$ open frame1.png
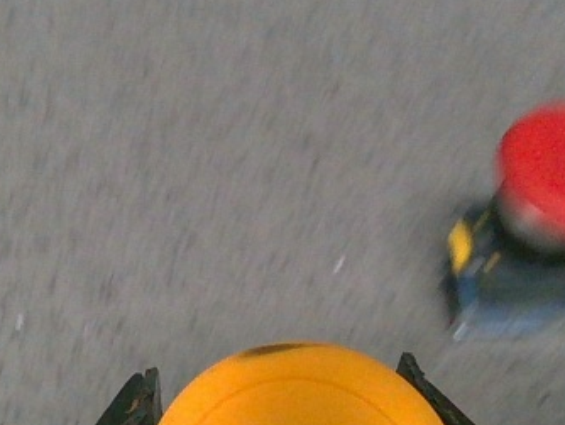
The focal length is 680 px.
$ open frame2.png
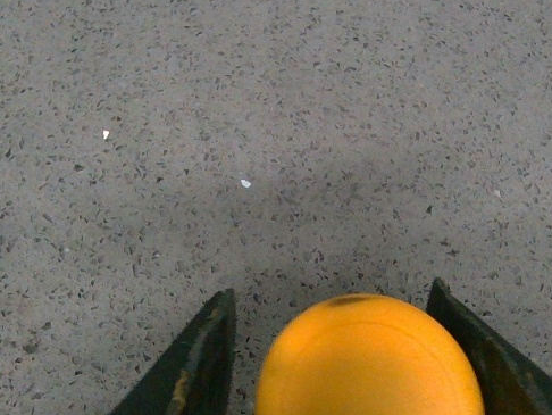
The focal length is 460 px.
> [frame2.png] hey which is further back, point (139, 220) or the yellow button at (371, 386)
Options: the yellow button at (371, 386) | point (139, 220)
point (139, 220)
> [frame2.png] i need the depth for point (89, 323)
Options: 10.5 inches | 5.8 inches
5.8 inches
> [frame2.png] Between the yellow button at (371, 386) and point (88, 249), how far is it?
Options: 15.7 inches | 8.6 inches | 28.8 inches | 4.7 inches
4.7 inches
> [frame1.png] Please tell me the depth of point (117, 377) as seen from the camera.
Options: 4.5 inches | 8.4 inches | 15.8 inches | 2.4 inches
8.4 inches
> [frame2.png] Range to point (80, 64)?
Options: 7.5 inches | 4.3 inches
7.5 inches
